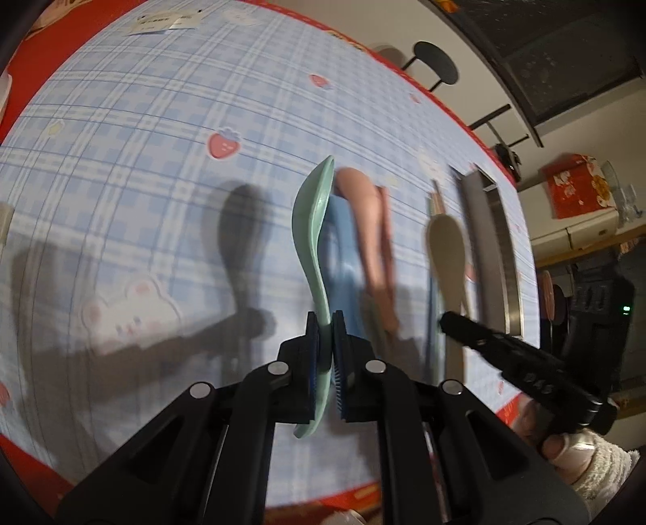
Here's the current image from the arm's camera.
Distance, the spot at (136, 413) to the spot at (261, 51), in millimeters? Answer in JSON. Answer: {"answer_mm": 364}
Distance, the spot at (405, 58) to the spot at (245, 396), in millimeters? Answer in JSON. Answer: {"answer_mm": 1401}
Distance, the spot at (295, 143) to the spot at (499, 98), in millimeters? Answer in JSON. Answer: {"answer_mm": 1558}
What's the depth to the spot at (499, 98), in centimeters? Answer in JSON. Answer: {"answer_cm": 95.8}
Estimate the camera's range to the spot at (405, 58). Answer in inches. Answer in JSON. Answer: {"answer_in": 35.2}
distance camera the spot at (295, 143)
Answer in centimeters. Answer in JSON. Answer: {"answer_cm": 20.4}
